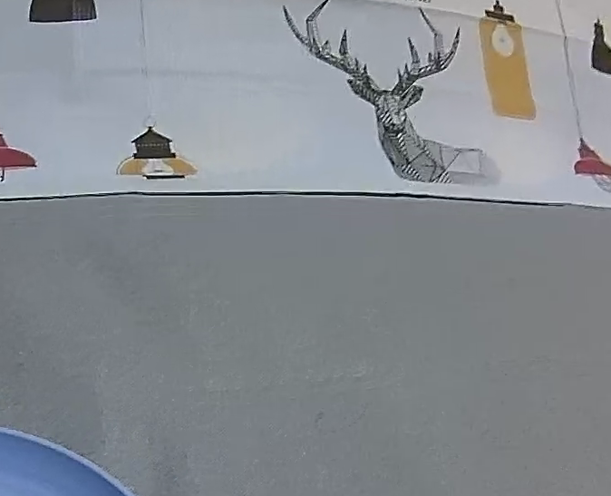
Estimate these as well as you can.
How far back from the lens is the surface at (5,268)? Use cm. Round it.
38cm.
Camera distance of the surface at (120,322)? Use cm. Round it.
36cm.
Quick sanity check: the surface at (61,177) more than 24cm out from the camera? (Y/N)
Y.
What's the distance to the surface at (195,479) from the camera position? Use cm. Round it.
27cm.
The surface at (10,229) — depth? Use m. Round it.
0.43m.
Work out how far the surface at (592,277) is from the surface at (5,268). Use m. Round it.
0.43m.
